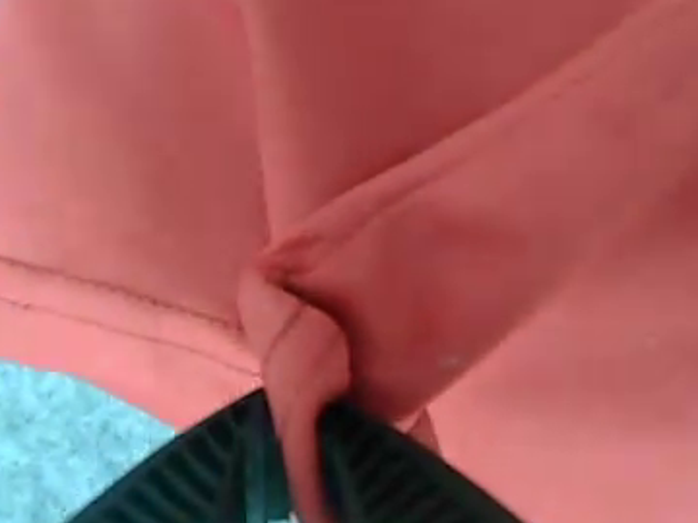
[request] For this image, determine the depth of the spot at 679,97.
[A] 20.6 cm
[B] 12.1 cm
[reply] B
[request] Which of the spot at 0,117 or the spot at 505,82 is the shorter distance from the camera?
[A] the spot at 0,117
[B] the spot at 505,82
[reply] B
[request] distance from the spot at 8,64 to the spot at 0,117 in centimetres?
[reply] 0.9 cm
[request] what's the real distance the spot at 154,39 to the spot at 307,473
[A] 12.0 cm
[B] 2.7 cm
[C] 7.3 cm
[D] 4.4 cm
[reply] C
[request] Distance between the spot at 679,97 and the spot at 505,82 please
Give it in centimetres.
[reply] 2.4 cm
